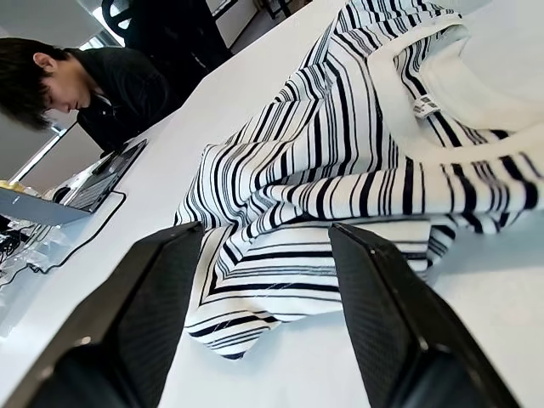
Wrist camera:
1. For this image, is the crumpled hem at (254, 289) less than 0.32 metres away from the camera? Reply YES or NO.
YES.
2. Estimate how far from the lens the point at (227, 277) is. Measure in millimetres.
Approx. 174 millimetres.
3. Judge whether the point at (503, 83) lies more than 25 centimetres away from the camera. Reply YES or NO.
NO.
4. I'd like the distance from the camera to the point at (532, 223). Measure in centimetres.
Approx. 11.5 centimetres.
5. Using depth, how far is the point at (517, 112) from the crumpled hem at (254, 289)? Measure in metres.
Approx. 0.185 metres.
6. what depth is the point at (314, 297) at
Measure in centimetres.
Approx. 14.1 centimetres.
